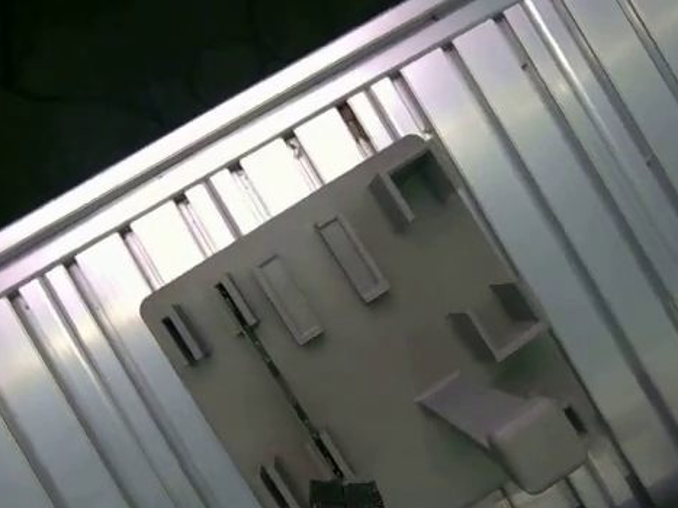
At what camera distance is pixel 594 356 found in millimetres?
369

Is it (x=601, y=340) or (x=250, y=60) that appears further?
(x=250, y=60)

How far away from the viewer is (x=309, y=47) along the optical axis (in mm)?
1203

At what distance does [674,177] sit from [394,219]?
0.623ft

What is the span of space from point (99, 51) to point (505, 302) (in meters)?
1.099

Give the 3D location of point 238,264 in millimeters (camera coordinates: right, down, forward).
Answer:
(-61, 7, 346)

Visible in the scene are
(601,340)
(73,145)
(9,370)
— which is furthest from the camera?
(73,145)

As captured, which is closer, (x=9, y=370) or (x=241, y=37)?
(x=9, y=370)

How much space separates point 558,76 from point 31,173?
1073 mm

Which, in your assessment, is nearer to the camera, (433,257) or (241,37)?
(433,257)

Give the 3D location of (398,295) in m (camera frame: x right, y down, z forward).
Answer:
(0.036, 0.026, 0.354)

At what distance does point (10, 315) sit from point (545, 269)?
1.102 ft

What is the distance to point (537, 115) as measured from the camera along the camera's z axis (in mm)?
380

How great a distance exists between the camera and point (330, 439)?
1.072 feet

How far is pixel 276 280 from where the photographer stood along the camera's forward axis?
1.115 feet

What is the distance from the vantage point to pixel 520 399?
238 mm

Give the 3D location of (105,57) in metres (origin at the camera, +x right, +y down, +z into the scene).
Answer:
(-0.477, -0.401, 1.165)

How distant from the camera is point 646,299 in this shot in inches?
14.76

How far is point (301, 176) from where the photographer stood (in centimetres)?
36.4

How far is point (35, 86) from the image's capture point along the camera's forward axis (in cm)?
115.1

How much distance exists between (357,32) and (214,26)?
0.917 metres

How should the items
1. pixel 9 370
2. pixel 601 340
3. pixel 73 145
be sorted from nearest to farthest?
pixel 9 370, pixel 601 340, pixel 73 145

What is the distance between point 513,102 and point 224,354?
243mm
